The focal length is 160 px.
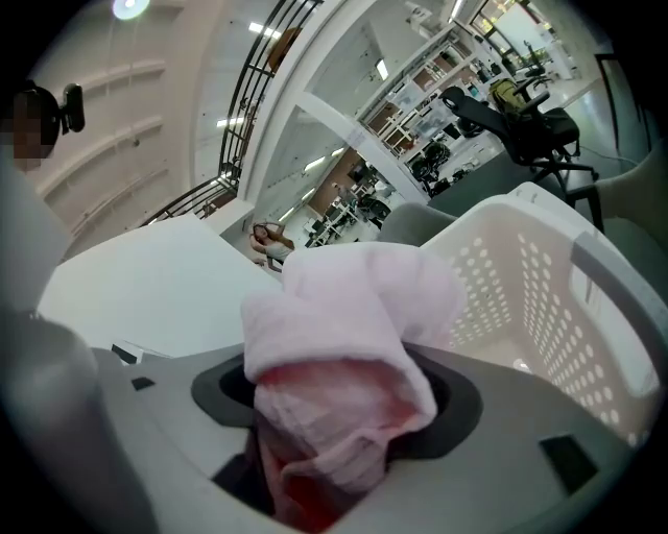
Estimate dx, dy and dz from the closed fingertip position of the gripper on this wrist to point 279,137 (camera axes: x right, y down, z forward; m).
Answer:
(-0.828, -2.029, 1.874)

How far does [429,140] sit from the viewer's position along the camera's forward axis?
1474 millimetres

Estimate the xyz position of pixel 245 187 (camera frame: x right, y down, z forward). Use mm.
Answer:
(-1789, -1587, 2804)

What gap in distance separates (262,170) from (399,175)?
2337 millimetres

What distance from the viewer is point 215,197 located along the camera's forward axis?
306.5cm

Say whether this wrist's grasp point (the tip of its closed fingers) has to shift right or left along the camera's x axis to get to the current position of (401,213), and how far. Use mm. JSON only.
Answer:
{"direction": "right", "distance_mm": 353}

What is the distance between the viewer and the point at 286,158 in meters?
3.154

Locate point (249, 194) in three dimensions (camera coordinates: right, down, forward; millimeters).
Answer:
(-1798, -1516, 3018)

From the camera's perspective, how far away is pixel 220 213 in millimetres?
2800

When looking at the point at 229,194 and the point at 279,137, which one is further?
the point at 229,194

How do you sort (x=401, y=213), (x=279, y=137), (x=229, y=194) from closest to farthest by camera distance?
(x=401, y=213), (x=279, y=137), (x=229, y=194)

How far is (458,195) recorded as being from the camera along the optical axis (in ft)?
5.006

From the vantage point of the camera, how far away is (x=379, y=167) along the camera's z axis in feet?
6.245

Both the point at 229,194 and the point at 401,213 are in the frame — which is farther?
the point at 229,194

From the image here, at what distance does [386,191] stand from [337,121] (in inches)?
138.79

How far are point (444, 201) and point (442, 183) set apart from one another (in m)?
0.569

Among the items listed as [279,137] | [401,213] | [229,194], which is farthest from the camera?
[229,194]

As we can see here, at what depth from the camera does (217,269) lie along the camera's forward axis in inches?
42.36

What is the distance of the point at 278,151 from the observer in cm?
236.1

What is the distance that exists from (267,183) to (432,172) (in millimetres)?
3067

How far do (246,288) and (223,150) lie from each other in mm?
3393

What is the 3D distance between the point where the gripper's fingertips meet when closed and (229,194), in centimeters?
437.1

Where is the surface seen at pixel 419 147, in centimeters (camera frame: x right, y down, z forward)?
(111.5, -152.2, 162.2)

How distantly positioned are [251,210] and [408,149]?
10.540ft

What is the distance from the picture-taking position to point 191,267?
3.051 feet
